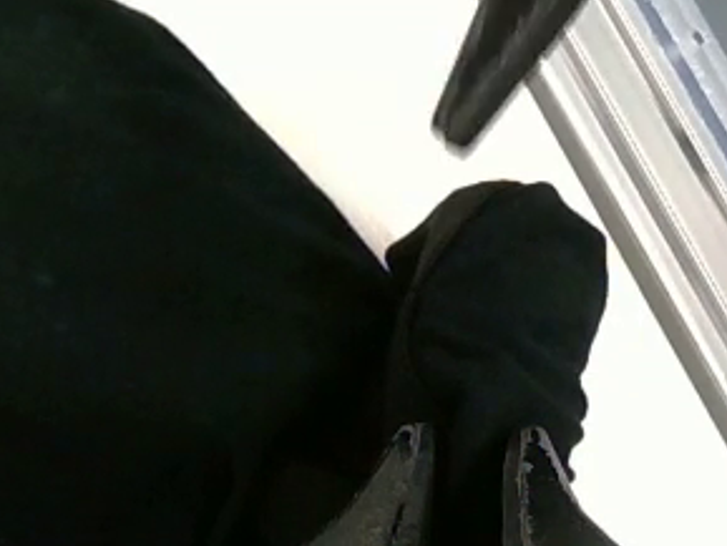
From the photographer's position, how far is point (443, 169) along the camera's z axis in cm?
22.7

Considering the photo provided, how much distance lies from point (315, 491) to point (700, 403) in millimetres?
127

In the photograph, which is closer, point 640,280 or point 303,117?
point 303,117

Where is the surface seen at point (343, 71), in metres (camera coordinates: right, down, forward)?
(-0.004, -0.045, 0.223)

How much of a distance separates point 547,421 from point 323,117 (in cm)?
9.9

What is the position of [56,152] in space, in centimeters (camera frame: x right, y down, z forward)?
(-4.4, -1.7, 15.1)

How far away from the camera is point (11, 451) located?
0.139 m

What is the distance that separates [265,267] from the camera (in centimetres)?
16.3

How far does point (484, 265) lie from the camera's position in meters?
0.150

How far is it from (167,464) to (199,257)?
32mm

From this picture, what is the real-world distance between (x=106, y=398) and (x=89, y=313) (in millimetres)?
12

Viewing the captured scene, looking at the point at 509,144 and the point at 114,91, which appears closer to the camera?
the point at 114,91

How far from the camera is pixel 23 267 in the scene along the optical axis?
144mm

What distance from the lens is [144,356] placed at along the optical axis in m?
0.148

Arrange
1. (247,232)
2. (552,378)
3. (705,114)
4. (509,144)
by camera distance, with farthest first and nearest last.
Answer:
(705,114) > (509,144) > (247,232) > (552,378)

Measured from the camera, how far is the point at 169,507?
0.479ft

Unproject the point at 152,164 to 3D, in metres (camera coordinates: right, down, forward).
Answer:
(-0.032, -0.017, 0.158)

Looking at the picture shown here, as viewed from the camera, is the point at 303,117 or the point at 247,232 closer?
the point at 247,232

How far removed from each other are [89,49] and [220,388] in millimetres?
56

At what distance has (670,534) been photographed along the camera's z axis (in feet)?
0.715

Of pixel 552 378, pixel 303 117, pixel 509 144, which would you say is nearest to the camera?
pixel 552 378

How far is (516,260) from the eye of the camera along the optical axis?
0.152 m

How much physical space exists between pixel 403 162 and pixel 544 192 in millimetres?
64
